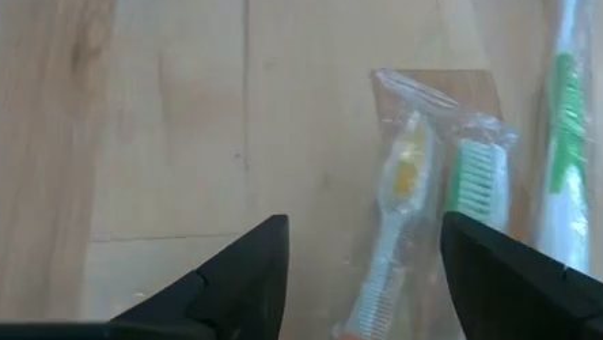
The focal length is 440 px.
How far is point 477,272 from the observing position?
85 mm

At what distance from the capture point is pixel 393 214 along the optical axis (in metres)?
0.13

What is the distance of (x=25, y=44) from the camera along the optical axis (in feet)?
0.48

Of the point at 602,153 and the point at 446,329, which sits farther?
the point at 602,153

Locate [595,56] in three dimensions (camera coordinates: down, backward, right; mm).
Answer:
(-45, -165, 117)

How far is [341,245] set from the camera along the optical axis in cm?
12.9

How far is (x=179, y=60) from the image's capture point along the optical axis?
14.9 centimetres

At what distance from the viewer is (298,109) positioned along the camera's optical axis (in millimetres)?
145

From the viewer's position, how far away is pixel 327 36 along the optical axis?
158 mm

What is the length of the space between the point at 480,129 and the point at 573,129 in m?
0.03

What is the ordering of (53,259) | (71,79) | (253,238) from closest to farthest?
(253,238)
(53,259)
(71,79)

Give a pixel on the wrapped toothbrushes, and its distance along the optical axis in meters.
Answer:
(398, 231), 0.132 meters

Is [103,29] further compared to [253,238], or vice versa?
[103,29]

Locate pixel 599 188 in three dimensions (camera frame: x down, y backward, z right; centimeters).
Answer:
(0.6, -14.3, 10.2)

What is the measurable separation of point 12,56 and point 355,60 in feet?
0.37

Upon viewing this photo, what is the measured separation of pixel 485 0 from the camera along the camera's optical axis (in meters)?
0.17

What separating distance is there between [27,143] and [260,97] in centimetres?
7.0

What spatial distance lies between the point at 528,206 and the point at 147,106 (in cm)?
12.6
